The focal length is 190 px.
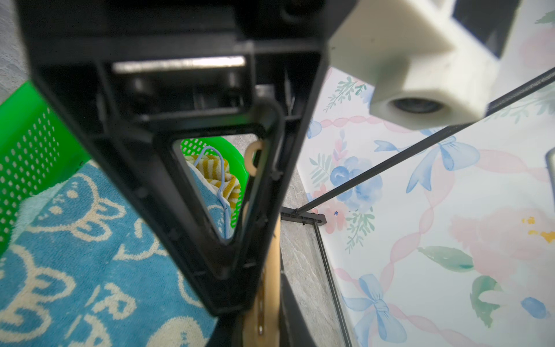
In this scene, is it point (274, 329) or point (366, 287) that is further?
point (366, 287)

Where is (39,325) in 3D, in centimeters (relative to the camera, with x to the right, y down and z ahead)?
(-13.8, 8.7, 11.8)

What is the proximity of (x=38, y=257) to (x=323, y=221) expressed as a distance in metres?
0.58

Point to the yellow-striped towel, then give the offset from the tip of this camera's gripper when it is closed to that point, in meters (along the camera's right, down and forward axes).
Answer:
(210, 167), offset (-0.087, -0.060, 0.208)

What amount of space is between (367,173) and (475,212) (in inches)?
9.71

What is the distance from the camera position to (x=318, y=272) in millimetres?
504

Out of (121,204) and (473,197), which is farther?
(473,197)

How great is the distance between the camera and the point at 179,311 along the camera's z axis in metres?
0.16

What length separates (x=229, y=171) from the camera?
0.32 metres

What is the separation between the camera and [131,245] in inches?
6.16

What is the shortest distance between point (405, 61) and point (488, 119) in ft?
1.85

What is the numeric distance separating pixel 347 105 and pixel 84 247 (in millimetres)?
686

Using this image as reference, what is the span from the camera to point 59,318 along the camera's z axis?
0.12 m

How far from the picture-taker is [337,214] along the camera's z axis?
607 mm

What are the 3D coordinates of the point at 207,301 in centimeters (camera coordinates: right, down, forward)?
(-1.9, 3.8, 6.3)

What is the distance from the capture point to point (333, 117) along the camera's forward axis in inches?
26.14

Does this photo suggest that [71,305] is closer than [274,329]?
No

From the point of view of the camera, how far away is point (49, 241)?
0.13 m
